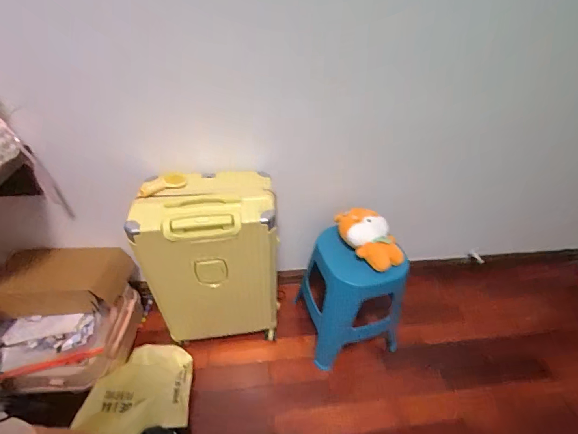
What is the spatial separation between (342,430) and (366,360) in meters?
0.314

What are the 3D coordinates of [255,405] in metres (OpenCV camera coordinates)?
(-0.124, 0.702, 1.109)

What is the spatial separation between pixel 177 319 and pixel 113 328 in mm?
252

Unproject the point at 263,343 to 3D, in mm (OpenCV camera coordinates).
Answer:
(-107, 538, 1265)

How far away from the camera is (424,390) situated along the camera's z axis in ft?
3.789

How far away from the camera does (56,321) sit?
1020mm

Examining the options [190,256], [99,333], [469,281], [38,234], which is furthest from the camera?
[469,281]

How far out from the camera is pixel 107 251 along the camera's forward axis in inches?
49.21

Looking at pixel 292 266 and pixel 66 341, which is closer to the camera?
pixel 66 341

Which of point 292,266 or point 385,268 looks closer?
point 385,268

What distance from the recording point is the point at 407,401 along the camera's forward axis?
112.7 cm

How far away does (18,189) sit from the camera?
100.7 centimetres

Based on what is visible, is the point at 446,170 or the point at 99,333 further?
the point at 446,170

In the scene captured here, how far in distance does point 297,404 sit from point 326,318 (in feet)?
1.068

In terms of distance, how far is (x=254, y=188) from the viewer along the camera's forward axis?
94.8 centimetres

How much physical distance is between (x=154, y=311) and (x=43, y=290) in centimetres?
48.7

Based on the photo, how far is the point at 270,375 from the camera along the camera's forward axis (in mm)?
1182

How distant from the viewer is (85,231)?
114.1 centimetres

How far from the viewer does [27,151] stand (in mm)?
912

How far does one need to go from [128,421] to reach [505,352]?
1.578 metres

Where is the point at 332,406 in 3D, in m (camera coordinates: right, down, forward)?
(0.160, 0.703, 1.099)

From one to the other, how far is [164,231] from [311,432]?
855mm

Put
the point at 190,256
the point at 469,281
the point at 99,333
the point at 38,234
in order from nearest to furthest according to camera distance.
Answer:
the point at 190,256 < the point at 99,333 < the point at 38,234 < the point at 469,281
